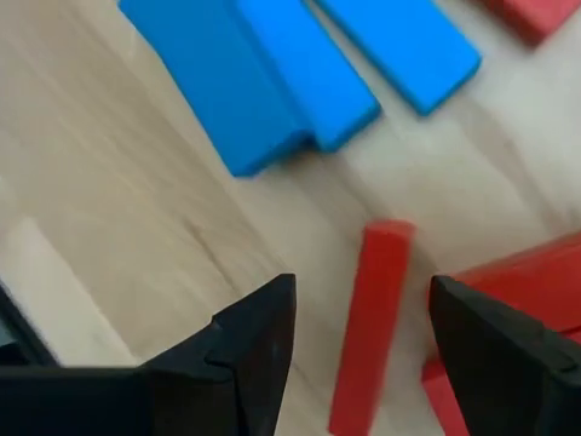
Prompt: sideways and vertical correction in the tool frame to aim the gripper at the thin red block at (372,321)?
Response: right: 0.1 inches; down: 0.9 inches

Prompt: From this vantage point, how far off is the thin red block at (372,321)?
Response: 5.1 inches

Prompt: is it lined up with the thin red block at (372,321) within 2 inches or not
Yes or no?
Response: yes

